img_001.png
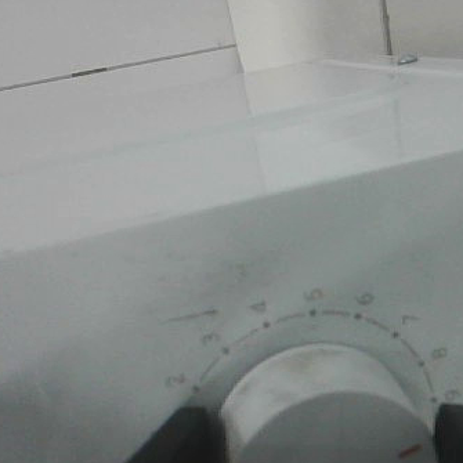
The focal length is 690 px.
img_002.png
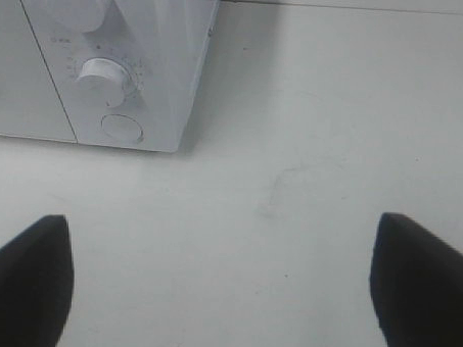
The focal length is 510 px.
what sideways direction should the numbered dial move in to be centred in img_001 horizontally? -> Left.
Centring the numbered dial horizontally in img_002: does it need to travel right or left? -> Right.
